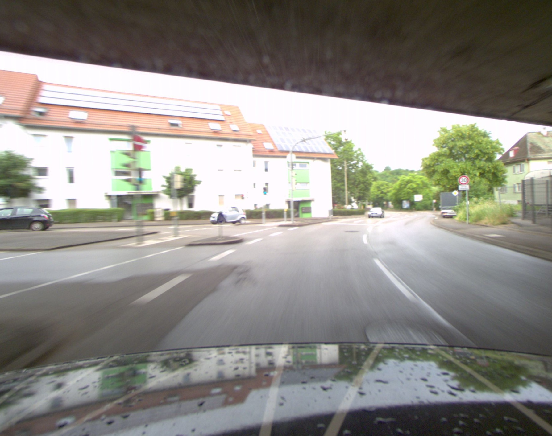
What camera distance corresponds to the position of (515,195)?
4188cm

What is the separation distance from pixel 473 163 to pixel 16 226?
158 ft

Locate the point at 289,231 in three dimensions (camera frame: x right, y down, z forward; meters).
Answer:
(0.82, 0.75, 16.12)

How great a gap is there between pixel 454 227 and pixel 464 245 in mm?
7842

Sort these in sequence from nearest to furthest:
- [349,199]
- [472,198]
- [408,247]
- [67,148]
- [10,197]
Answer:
1. [408,247]
2. [10,197]
3. [67,148]
4. [472,198]
5. [349,199]

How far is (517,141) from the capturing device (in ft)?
140

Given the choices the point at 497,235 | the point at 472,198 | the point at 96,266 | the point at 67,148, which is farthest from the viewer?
the point at 472,198

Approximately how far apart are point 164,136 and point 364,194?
126ft

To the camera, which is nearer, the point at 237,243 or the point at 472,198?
the point at 237,243

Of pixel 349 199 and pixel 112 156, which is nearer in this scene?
pixel 112 156

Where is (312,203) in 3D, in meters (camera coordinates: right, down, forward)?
(5.12, -2.16, 39.22)

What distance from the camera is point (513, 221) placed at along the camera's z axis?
14.7m

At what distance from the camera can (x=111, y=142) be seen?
26.3 metres

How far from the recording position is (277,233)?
1502 cm

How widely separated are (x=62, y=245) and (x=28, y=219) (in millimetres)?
8784

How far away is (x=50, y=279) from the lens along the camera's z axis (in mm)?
6315

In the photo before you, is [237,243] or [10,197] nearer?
[237,243]

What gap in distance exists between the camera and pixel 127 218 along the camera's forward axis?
27385 mm

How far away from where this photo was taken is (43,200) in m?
24.5

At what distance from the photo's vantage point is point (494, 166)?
3655 centimetres

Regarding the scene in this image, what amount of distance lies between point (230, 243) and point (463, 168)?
39.4m

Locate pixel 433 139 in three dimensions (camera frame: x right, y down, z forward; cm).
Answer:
(2412, -1210, 4153)

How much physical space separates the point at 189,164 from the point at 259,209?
1060cm
